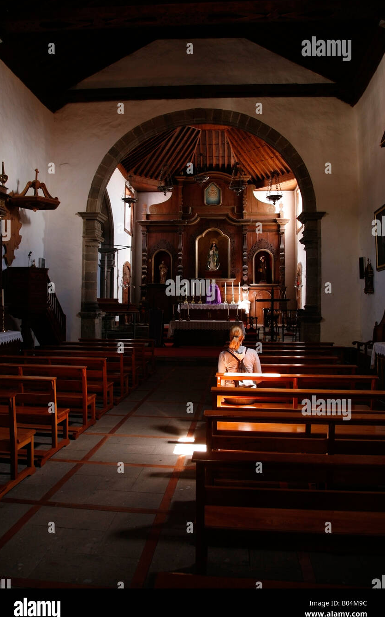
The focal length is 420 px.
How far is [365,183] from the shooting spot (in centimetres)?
973

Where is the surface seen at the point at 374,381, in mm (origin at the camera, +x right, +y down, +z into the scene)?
(1841, 739, 4300)

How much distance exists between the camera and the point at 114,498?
3192mm

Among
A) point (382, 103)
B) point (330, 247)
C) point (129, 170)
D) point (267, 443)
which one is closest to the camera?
point (267, 443)

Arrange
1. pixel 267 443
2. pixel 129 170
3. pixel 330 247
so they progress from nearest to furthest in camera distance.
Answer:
pixel 267 443 → pixel 330 247 → pixel 129 170

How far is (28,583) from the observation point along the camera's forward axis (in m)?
2.18

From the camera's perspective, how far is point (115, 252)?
56.1ft

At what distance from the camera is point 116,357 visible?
22.9 ft

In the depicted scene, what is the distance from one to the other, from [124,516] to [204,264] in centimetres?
1644

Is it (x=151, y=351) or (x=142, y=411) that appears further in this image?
(x=151, y=351)

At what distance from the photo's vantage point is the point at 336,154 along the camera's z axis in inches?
414

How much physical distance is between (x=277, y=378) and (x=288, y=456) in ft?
7.30

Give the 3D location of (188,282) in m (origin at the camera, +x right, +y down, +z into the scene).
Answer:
(-0.18, -1.10, 17.91)

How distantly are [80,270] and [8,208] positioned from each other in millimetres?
2459

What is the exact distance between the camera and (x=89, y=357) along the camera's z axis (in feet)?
20.4

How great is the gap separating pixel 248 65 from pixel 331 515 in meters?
11.2

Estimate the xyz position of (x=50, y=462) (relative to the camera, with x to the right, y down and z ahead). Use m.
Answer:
(-1.30, 1.42, 3.89)

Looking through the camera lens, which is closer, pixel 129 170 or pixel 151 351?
pixel 151 351

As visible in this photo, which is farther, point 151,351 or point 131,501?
point 151,351

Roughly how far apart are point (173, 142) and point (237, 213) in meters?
4.29

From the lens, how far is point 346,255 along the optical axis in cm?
1037

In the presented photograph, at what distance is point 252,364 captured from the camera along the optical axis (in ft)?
15.6

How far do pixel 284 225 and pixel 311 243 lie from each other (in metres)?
8.53
